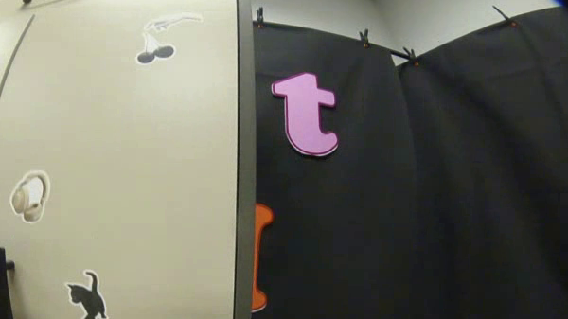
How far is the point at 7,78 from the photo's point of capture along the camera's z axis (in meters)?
0.20

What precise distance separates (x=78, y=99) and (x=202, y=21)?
6.22 inches

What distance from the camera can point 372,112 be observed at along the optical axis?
97.4 centimetres

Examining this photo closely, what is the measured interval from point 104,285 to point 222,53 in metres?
0.27

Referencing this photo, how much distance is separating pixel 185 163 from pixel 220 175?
0.105ft

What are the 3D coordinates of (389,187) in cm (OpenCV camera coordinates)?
(33.3, 8.2, 90.4)

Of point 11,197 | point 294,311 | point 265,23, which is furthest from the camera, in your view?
point 265,23

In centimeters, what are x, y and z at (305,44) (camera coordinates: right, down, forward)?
(9.7, -47.0, 99.9)

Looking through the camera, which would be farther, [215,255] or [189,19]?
[189,19]

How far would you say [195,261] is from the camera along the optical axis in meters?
0.23

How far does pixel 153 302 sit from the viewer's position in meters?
0.20

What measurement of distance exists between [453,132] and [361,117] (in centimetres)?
31.4

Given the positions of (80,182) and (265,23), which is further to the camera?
(265,23)

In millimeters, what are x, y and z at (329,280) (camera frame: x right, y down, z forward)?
(145, 380, 790)

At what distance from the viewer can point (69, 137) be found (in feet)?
0.70

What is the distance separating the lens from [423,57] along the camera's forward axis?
1.03 m

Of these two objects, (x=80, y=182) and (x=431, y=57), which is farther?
(x=431, y=57)

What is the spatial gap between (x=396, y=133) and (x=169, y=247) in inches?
35.57

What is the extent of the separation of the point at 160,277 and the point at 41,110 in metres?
0.21

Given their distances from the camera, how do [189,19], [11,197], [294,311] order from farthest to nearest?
1. [294,311]
2. [189,19]
3. [11,197]

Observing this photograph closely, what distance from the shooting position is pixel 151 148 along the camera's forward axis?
23.7 cm

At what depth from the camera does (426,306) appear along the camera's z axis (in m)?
0.76

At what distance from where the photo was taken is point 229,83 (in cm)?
27.6
